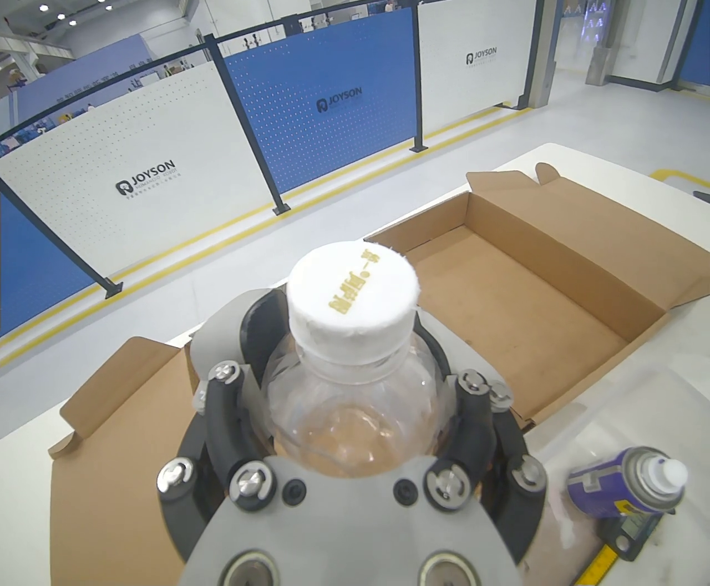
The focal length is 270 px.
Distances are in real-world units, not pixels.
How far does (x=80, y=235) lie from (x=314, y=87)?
1.982 metres

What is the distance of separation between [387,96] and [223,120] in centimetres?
133.2

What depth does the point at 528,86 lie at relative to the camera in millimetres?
2611

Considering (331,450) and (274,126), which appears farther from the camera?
(274,126)

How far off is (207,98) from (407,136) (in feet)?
5.621

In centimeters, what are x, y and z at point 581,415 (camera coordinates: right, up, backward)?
(25.2, -12.0, -27.3)

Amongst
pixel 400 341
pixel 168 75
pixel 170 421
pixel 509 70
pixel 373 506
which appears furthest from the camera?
pixel 509 70

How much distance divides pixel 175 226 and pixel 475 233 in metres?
2.295

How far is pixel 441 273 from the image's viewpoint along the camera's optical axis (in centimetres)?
43.1

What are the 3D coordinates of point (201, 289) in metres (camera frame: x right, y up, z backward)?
(-1.055, 0.112, -1.866)

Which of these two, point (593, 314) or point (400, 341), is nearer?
point (400, 341)

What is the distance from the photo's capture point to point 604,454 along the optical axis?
0.811 ft

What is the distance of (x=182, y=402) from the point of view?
0.301 metres

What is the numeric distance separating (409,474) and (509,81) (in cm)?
376.1

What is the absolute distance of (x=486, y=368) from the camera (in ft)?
0.325

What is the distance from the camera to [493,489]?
7.1 centimetres

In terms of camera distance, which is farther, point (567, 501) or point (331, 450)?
point (567, 501)

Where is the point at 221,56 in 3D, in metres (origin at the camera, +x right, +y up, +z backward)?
(-0.800, 1.550, -1.547)

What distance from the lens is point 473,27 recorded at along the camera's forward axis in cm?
204.8

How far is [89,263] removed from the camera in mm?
1887

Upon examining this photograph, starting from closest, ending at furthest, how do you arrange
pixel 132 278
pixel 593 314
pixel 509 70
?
pixel 593 314, pixel 132 278, pixel 509 70

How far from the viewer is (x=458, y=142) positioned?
2445 mm

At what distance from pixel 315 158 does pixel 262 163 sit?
451mm
